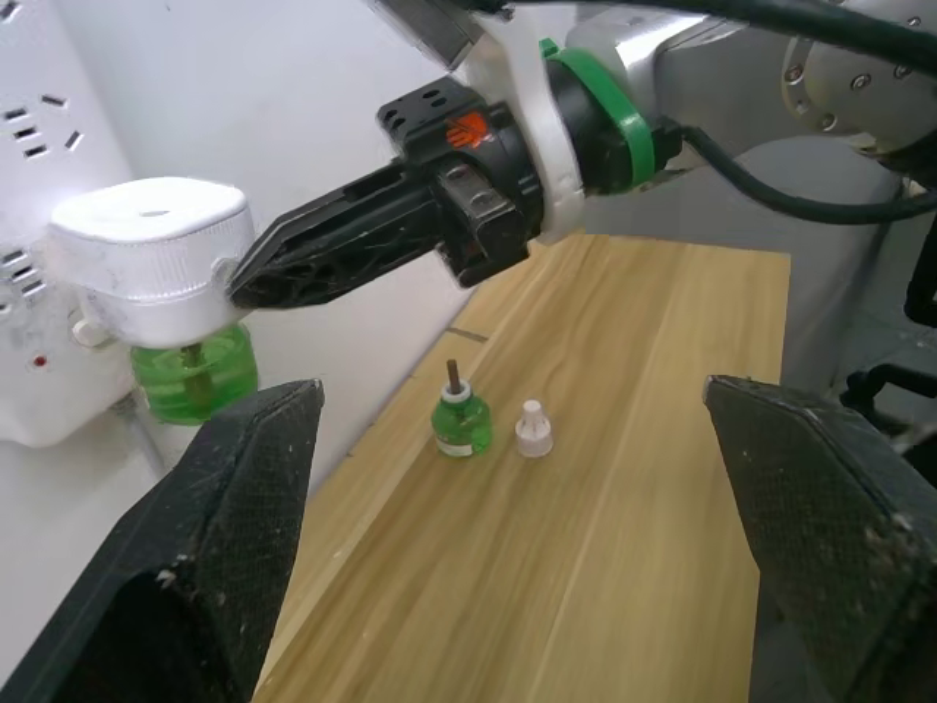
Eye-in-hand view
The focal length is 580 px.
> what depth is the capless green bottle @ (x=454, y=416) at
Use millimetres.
~422 millimetres
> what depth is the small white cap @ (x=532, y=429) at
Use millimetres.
~422 millimetres
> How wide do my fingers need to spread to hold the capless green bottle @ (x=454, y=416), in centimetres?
~4.1 centimetres
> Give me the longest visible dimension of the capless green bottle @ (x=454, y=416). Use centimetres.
~7.3 centimetres
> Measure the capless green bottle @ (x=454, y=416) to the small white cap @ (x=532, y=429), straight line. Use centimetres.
~5.7 centimetres
